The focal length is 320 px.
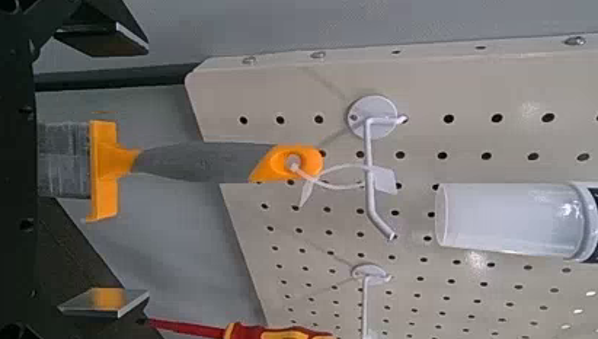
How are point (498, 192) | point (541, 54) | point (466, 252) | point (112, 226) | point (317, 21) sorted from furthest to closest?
point (112, 226)
point (466, 252)
point (317, 21)
point (541, 54)
point (498, 192)

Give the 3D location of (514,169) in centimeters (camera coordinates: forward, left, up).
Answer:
(21.7, -15.1, 0.0)

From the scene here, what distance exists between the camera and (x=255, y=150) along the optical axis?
17.4 centimetres

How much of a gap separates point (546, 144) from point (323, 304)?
275 millimetres

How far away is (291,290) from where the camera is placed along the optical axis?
36.3 centimetres

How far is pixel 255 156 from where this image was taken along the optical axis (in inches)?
6.82

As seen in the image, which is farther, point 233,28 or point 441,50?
point 233,28

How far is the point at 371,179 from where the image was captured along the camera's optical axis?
16.6cm

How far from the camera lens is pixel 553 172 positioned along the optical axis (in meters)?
0.21

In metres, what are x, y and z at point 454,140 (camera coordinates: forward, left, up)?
(0.214, -0.106, 0.020)

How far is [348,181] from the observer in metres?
0.25

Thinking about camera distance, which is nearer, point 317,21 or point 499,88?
point 499,88

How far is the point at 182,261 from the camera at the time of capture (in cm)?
42.7

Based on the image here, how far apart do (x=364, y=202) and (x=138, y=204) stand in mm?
268

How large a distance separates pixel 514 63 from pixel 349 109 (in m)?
0.10

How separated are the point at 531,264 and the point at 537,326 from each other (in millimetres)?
103

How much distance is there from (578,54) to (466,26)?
6.1 centimetres

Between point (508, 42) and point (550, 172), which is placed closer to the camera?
point (508, 42)

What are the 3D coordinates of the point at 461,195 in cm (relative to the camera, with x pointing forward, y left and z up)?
(13.7, -7.1, -1.2)

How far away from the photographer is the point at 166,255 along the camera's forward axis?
428 millimetres

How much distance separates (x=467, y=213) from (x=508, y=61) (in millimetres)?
106

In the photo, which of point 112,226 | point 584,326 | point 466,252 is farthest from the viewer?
point 112,226

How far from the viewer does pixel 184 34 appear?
0.24 meters
